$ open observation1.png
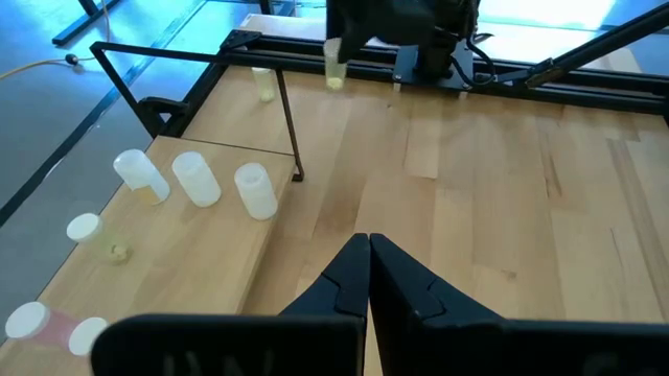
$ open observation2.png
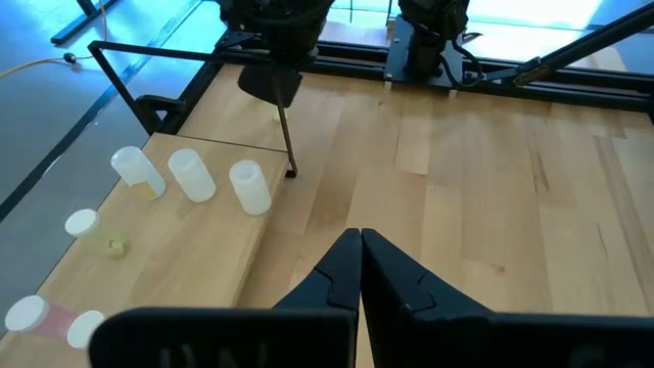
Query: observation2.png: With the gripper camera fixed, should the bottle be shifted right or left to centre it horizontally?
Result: Right
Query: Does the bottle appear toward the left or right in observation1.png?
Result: Left
